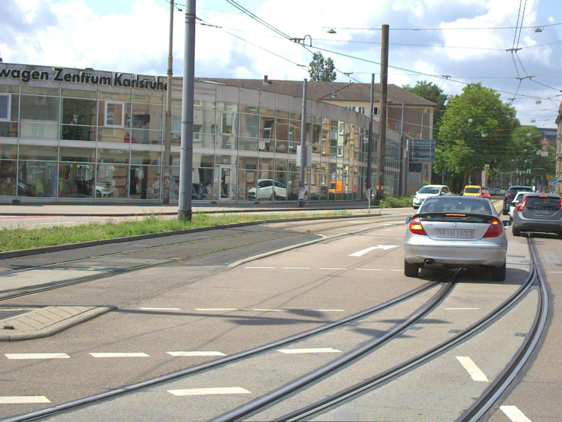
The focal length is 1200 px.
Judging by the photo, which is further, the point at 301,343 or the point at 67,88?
the point at 67,88

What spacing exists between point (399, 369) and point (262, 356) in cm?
125

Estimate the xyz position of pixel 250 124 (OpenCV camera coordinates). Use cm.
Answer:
(-188, -529, 7398)

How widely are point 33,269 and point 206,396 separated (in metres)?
10.3

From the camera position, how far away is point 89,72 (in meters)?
65.3

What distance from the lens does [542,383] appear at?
367 inches

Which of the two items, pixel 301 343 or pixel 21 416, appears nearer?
pixel 21 416

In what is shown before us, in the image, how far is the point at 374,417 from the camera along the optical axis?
7804 mm

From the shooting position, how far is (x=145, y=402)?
27.0 feet

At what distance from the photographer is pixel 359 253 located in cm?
2424

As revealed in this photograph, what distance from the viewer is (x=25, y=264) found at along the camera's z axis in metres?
19.1

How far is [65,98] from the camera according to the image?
66582 mm

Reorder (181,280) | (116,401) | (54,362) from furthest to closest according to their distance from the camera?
1. (181,280)
2. (54,362)
3. (116,401)

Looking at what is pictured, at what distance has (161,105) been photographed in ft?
232

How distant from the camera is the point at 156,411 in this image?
7.82 m

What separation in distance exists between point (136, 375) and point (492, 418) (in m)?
2.85

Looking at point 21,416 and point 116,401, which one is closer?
point 21,416

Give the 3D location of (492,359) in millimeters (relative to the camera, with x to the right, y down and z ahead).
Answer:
(1884, 1313, 10683)

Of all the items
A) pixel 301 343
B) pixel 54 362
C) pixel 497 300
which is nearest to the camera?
pixel 54 362

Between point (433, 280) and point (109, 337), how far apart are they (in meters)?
8.61

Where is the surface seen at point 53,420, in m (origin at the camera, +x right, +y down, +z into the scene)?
(-1.43, 1.30, 7.57)

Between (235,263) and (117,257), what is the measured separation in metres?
2.24

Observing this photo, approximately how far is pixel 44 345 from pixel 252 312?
323cm
